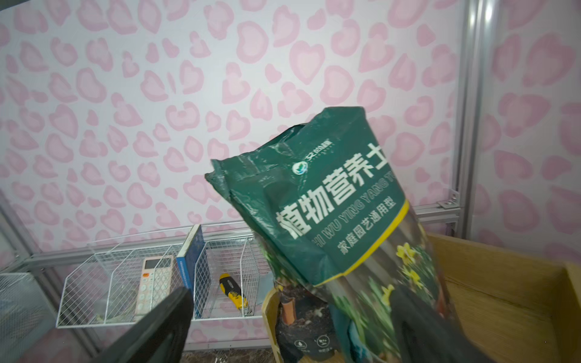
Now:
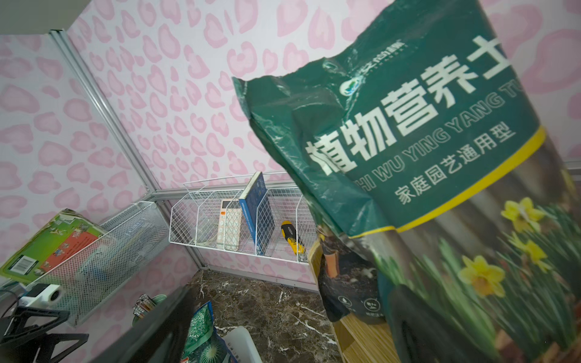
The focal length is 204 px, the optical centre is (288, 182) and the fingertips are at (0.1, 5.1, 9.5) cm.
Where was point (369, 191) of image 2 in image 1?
[321, 247]
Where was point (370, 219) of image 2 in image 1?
[327, 270]
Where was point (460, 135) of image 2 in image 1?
[369, 204]
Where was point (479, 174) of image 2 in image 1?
[382, 229]
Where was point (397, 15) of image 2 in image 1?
[324, 121]
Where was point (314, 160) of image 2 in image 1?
[283, 227]
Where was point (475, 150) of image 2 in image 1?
[378, 214]
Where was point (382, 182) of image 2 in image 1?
[329, 239]
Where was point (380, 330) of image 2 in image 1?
out of view
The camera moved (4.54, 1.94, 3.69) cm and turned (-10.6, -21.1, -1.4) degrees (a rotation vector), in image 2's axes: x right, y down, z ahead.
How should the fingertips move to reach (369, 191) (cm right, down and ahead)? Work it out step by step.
In image 1: (321, 247)
Lens distortion: small
Without the rotation = (321, 247) rotated by (10.6, 21.1, 1.4) degrees = (402, 215)
Disparity in x = 402 - 369 = 33 px
Pixels from centre = 402 - 288 = 114 px
Depth = (focal length × move right - pixels from centre × move ahead) / disparity = (204 × 4.54 - 114 × 3.69) / 33 = (926.16 - 420.66) / 33 = 505.5 / 33 = 15.3 cm
Right of the camera = (x - centre x) × depth / focal length = (369 - 288) × 15.3 / 204 = 6.1 cm
Down from the camera = (y - centre y) × depth / focal length = (191 - 182) × 15.3 / 204 = 0.7 cm
From the fingertips = (right, down, depth) - fingertips = (6.1, 0.7, 15.3) - (0.1, 5.1, 9.5) = (6.0, -4.4, 5.8) cm
Between the fingers? no
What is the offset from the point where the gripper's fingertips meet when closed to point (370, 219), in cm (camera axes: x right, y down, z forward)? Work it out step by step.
In image 1: (327, 270)
Lens distortion: small
Without the rotation = (327, 270) rotated by (10.6, 21.1, 1.4) degrees = (407, 239)
Disparity in x = 407 - 370 = 37 px
Pixels from centre = 407 - 288 = 119 px
Depth = (focal length × move right - pixels from centre × move ahead) / disparity = (204 × 4.54 - 119 × 3.69) / 37 = (926.16 - 439.11) / 37 = 487.05 / 37 = 13.2 cm
Right of the camera = (x - centre x) × depth / focal length = (370 - 288) × 13.2 / 204 = 5.3 cm
Down from the camera = (y - centre y) × depth / focal length = (219 - 182) × 13.2 / 204 = 2.4 cm
From the fingertips = (right, down, depth) - fingertips = (5.3, 2.4, 13.2) - (0.1, 5.1, 9.5) = (5.2, -2.7, 3.7) cm
Between the fingers? no
